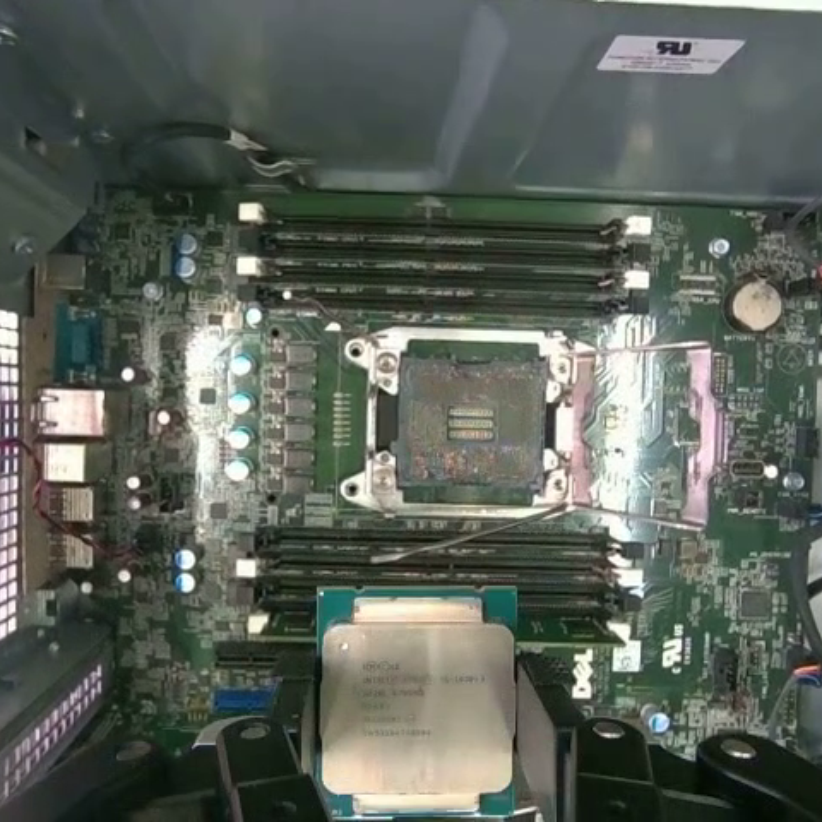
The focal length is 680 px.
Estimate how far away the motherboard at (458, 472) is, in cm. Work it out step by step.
True span ≈ 30.3 cm
Edges: (45, 469), (810, 476)
Apparent span = √((810 − 45)² + (476 − 469)²) = 765 px
Depth = focal length × true span ÷ apparent span = 680 × 30.3 ÷ 765 = 26.9 cm
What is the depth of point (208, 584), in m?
0.28
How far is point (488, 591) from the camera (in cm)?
15.4
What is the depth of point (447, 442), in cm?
27.4
